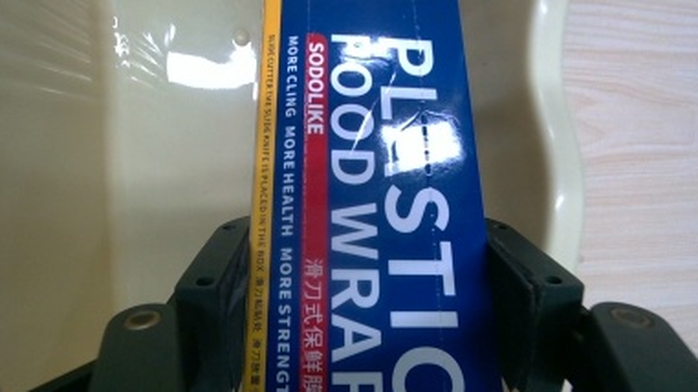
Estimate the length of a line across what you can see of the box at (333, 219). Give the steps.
Actual size ≈ 5.1 cm
Opposite edges: (251, 219), (482, 219)
Apparent size = 482 − 251 = 231 px
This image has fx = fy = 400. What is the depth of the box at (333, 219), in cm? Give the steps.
Distance from the camera = focal length × actual size / apparent size = 400 × 5.1 / 231 = 8.8 cm
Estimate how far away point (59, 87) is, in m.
0.164
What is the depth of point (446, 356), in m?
0.082
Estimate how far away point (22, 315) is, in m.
0.139
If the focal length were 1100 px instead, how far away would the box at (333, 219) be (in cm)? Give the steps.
Distance from the camera = focal length × actual size / apparent size = 1100 × 5.1 / 231 = 24.3 cm
